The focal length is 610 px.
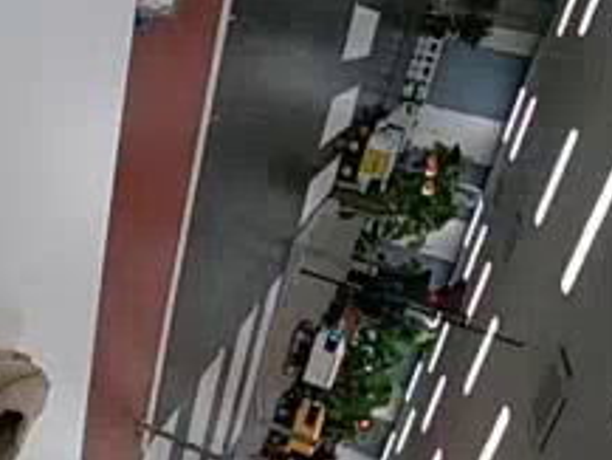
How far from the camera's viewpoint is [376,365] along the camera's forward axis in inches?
393.42

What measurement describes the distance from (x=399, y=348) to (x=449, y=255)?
6.283 ft

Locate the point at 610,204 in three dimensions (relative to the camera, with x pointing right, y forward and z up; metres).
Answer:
(2.593, 5.880, 0.218)

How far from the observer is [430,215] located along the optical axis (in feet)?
29.860

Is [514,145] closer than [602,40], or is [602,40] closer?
[602,40]

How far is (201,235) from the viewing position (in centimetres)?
351.0

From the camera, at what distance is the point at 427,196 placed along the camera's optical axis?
9028 mm

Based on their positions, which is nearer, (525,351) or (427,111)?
(525,351)

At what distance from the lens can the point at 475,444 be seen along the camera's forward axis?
7.326 m

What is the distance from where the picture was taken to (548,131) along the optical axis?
9.777 m

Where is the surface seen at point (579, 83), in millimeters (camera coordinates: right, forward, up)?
(3486, 8754, 1913)

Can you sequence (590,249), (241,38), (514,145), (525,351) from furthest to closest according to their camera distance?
(514,145) > (525,351) > (590,249) > (241,38)

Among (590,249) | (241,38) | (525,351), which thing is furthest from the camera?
(525,351)

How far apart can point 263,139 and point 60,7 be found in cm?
385.6

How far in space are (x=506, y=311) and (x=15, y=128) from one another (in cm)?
810.4

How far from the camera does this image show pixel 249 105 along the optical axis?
3670 mm

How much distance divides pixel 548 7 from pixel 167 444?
33.566 ft

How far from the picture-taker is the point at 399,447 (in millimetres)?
10330

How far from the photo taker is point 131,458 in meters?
3.534

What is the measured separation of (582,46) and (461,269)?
3747 millimetres

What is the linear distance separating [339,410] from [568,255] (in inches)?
176.66

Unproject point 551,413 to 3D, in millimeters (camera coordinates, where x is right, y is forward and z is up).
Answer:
(1961, 5415, -1504)

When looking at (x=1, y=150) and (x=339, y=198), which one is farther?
(x=339, y=198)
